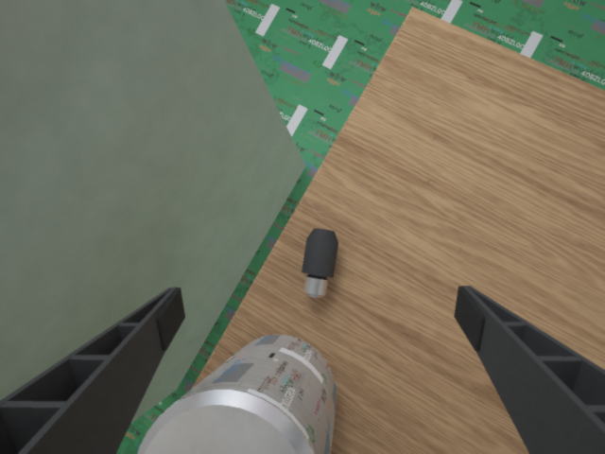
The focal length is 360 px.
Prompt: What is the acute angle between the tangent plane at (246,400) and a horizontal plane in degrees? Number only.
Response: 45

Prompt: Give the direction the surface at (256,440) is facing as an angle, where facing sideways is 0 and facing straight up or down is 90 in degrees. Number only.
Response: 90

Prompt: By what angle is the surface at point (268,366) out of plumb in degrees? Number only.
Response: 0

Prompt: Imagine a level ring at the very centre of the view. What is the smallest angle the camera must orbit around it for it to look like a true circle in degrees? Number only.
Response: 9

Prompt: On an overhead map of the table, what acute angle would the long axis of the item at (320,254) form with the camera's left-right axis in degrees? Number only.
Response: 81

